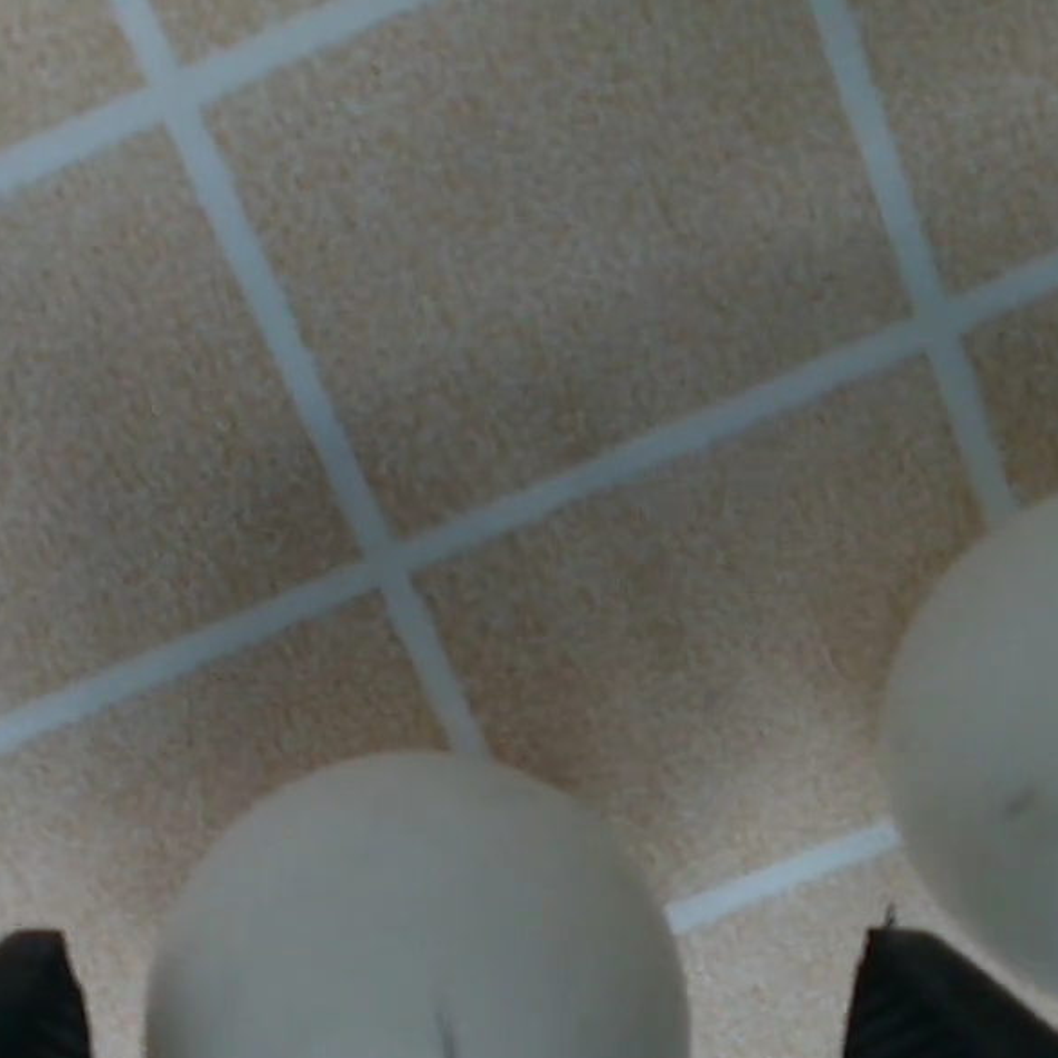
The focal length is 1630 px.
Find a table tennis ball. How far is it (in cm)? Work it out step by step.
Pixel: (415, 999)
Edge pixels: (147, 1012), (686, 1012)
Span in pixels = 686 − 147 = 539 px
Physical span ≈ 3.7 cm
Depth = focal length × physical span ÷ span in pixels = 1630 × 3.7 ÷ 539 = 11.2 cm
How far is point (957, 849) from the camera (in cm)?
11.2
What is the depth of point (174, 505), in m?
0.131
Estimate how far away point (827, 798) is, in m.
0.140
